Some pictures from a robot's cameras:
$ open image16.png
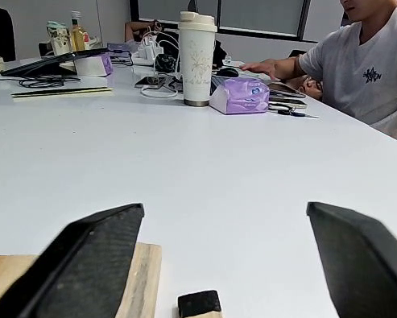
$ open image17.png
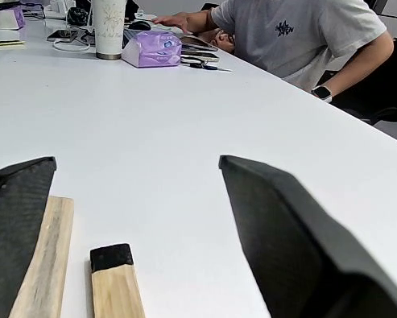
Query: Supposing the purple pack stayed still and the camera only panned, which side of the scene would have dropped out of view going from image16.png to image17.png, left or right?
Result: Left
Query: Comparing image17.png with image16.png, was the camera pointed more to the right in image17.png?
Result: Yes
